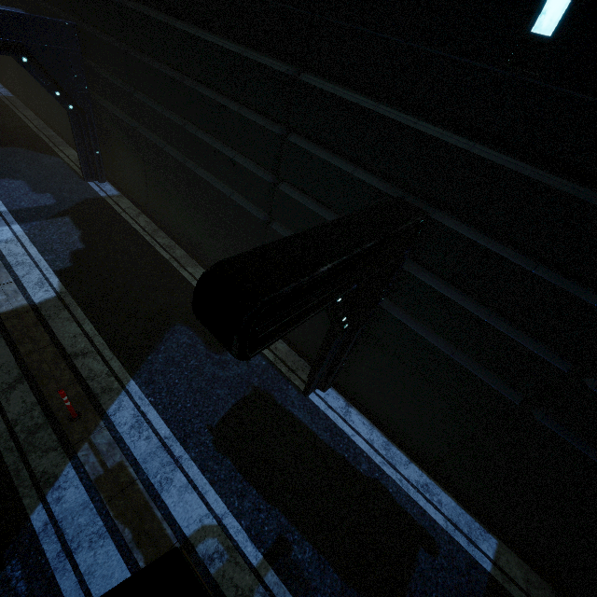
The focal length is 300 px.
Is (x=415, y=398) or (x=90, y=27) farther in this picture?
(x=90, y=27)

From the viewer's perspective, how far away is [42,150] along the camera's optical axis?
1288 centimetres

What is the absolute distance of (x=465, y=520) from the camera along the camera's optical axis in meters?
6.13

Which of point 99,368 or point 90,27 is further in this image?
point 90,27

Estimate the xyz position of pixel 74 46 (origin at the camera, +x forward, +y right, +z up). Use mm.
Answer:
(9281, -6975, 7846)

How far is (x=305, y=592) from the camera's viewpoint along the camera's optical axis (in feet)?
15.7

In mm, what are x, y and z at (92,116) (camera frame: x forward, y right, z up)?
(10641, -7332, 6501)

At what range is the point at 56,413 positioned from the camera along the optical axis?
576 cm

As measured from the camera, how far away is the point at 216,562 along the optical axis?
4.80 metres

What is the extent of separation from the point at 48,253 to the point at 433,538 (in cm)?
1193

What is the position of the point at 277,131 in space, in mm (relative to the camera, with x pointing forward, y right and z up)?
(5738, -403, 3219)

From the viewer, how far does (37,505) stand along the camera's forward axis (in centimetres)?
478

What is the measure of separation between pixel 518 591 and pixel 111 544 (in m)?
7.16

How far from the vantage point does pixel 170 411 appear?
248 inches

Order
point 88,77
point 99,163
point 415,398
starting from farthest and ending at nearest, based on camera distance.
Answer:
point 99,163 > point 88,77 > point 415,398

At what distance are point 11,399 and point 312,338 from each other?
6288 mm

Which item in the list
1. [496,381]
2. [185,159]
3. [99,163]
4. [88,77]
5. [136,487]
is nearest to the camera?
[496,381]

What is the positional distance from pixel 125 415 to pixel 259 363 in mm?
3084

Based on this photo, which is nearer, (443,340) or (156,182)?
(443,340)

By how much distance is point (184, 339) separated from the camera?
7.69 metres

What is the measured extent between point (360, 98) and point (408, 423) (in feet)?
21.0

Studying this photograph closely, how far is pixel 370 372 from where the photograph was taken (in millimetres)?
6832

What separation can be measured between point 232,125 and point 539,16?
5189 mm
